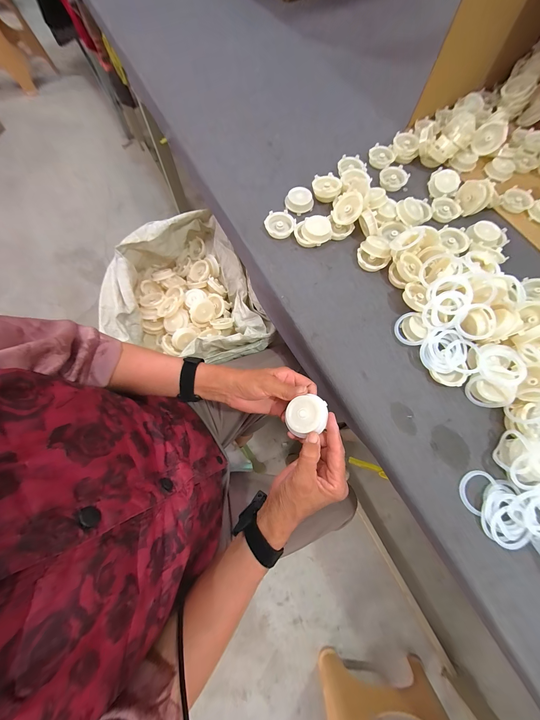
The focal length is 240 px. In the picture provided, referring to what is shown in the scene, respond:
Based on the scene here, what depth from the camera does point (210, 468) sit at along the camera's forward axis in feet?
1.303

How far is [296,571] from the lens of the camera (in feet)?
2.964

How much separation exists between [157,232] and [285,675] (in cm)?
143.1

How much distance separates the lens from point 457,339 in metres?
0.392

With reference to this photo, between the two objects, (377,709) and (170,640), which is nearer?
(170,640)

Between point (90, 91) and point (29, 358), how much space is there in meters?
2.472

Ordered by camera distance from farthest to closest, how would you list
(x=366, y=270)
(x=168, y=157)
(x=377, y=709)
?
(x=168, y=157) > (x=377, y=709) > (x=366, y=270)

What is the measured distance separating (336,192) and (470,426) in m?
0.486

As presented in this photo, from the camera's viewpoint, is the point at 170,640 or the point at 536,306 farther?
the point at 536,306

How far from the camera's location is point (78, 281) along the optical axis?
1291 mm

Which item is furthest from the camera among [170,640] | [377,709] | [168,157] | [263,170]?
[168,157]

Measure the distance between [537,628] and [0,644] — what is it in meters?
0.550

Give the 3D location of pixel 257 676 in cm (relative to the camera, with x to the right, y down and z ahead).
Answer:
(-4.1, 107.6, 82.1)

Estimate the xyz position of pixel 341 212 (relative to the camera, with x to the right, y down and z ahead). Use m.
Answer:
(0.139, -0.288, 0.469)

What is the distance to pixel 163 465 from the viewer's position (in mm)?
286

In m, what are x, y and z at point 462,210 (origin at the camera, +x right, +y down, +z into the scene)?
(0.391, -0.303, 0.489)

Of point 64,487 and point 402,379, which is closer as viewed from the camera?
point 64,487

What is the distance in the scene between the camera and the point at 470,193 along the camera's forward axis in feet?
1.566

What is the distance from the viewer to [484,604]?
31.3 cm

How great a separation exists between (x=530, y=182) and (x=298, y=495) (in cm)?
78.7

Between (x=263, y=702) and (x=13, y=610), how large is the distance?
120.9 cm

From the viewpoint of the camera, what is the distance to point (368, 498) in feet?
3.147

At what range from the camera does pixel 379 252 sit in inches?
17.35
